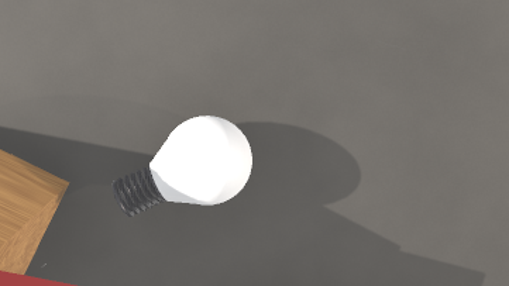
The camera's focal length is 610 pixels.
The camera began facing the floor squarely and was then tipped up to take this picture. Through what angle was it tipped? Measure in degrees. 10 deg
